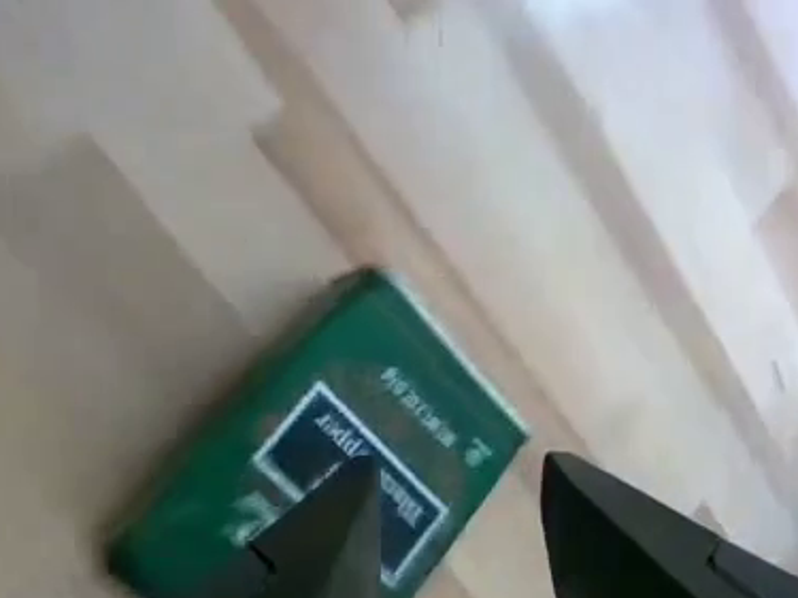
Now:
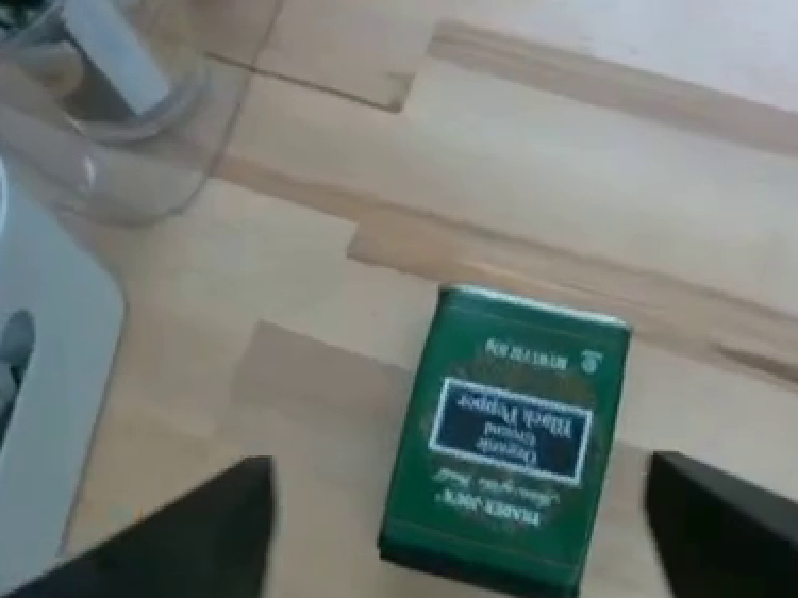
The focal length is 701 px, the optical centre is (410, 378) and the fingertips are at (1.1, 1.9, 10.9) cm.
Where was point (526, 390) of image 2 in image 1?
[398, 449]
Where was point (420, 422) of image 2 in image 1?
[259, 419]
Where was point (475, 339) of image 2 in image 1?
[375, 354]
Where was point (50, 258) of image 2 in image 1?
out of view
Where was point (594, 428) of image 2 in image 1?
[441, 531]
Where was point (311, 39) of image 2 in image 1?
out of view
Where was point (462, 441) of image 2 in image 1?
[295, 469]
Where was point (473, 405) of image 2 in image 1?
[332, 433]
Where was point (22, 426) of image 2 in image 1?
out of view
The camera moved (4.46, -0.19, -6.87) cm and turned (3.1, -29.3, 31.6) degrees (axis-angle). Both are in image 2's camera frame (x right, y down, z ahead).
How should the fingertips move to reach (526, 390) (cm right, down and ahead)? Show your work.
Same point in image 1: (398, 449)
Lens distortion: small
Corrected for the turn = (398, 449) rotated by (-3.1, 29.3, -31.6) degrees = (829, 386)
Parallax in x = 829 - 526 = 303 px
Pixels from centre = 829 - 410 = 419 px
Depth = (focal length * move right - pixels from centre * move ahead) / parallax = (701 * 4.46 - 419 * (-6.87)) / 303 = (3126.46 - (-2878.53)) / 303 = 6004.99 / 303 = 19.8 cm
Right of the camera = (x - centre x) * depth / focal length = (526 - 410) * 19.8 / 701 = 3.3 cm
Down from the camera = (y - centre y) * depth / focal length = (390 - 378) * 19.8 / 701 = 0.3 cm
Offset = (right, down, depth) - fingertips = (3.3, 0.3, 19.8) - (1.1, 1.9, 10.9) = (2.2, -1.6, 8.9) cm
Is that point where the fingertips would close? no
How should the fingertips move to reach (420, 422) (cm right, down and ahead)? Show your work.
Same point in image 1: (259, 419)
Lens distortion: small
Corrected for the turn = (259, 419) rotated by (-3.1, 29.3, -31.6) degrees = (665, 433)
Parallax in x = 665 - 420 = 245 px
Pixels from centre = 665 - 410 = 255 px
Depth = (focal length * move right - pixels from centre * move ahead) / parallax = (701 * 4.46 - 255 * (-6.87)) / 245 = (3126.46 - (-1751.85)) / 245 = 4878.31 / 245 = 19.9 cm
Right of the camera = (x - centre x) * depth / focal length = (420 - 410) * 19.9 / 701 = 0.3 cm
Down from the camera = (y - centre y) * depth / focal length = (422 - 378) * 19.9 / 701 = 1.2 cm
Offset = (right, down, depth) - fingertips = (0.3, 1.2, 19.9) - (1.1, 1.9, 10.9) = (-0.8, -0.7, 9.0) cm
Is that point where the fingertips would close? no
